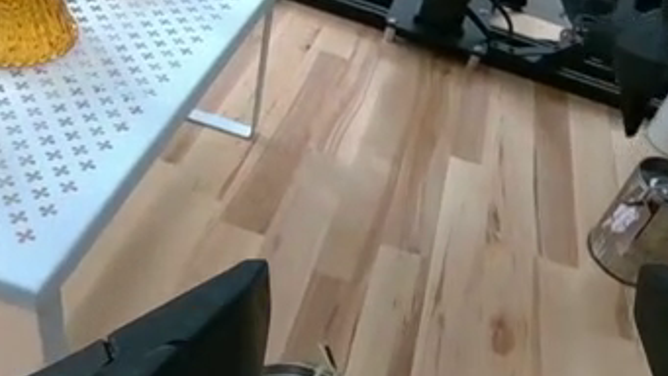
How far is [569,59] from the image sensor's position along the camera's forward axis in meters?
0.780

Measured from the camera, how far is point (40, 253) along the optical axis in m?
0.268

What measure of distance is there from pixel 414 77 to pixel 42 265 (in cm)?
52.8

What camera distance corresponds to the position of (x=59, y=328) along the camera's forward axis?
286 mm

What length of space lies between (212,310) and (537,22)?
0.899 m

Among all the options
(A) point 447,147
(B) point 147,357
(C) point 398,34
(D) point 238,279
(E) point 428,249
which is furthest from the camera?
(C) point 398,34

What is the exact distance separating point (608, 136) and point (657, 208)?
237mm

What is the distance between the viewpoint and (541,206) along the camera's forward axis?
602 millimetres

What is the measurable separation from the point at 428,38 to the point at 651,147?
0.299 metres

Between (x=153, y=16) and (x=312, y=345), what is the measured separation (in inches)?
9.42

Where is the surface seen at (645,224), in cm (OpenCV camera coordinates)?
(26.7, 3.1, 51.8)

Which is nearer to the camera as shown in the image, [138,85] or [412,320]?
[138,85]

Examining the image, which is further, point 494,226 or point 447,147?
point 447,147

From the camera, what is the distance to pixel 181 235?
0.491 m

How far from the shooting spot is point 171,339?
0.259ft

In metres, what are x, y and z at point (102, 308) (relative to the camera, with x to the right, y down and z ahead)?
(-0.151, 0.079, 0.434)

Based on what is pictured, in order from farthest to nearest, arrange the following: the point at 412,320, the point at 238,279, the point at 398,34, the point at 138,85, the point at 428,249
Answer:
the point at 398,34, the point at 428,249, the point at 412,320, the point at 138,85, the point at 238,279

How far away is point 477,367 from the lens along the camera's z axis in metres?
0.452

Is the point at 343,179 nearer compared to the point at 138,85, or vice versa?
the point at 138,85

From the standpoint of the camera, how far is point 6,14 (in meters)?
0.342

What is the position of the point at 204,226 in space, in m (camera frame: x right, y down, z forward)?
(-0.098, 0.030, 0.502)

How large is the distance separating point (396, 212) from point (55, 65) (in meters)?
0.297

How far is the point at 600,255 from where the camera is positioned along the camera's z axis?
21.99 inches
